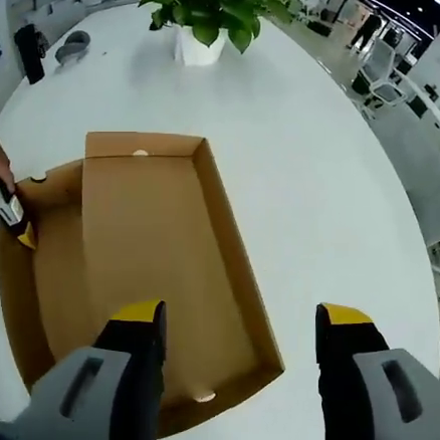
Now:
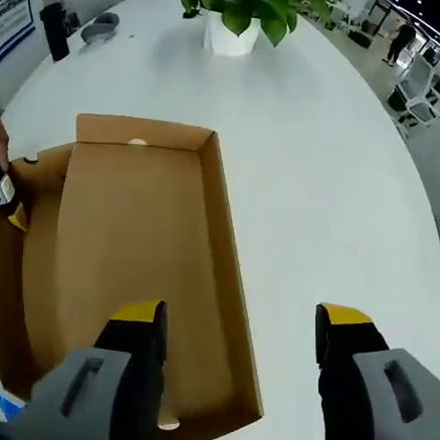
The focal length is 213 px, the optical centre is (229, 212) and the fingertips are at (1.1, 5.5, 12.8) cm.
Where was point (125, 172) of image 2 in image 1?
[134, 180]
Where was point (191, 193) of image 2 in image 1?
[192, 192]
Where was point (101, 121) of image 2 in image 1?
[109, 137]
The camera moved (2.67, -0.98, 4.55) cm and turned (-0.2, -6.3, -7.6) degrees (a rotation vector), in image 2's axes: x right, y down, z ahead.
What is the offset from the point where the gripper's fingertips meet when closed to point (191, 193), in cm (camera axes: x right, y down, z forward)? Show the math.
In image 1: (192, 192)
Lens distortion: small
With the camera's turn undone = (192, 192) rotated by (0.2, 6.3, 7.6) degrees = (219, 188)
Shift in x = 219 - 191 = 28 px
Pixels from centre = 219 - 229 = -10 px
Depth = (focal length * move right - pixels from centre * move ahead) / shift = (213 * 2.67 - (-10) * 4.55) / 28 = (568.71 - (-45.5)) / 28 = 614.21 / 28 = 21.9 cm
Right of the camera = (x - centre x) * depth / focal length = (191 - 229) * 21.9 / 213 = -3.9 cm
Down from the camera = (y - centre y) * depth / focal length = (193 - 212) * 21.9 / 213 = -2.0 cm
Offset = (right, down, depth) - fingertips = (-3.9, -2.0, 21.9) - (1.1, 5.5, 12.8) = (-5.0, -7.5, 9.1) cm
Between the fingers? no
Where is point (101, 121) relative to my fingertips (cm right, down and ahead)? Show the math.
In image 1: (109, 137)
Lens distortion: too large to triangulate
Depth ≈ 17.3 cm
Right of the camera ≈ -12.9 cm
Down from the camera ≈ -9.3 cm
Offset = (right, down, depth) - fingertips = (-12.9, -9.3, 17.3) - (1.1, 5.5, 12.8) = (-14.0, -14.8, 4.5) cm
Between the fingers? no
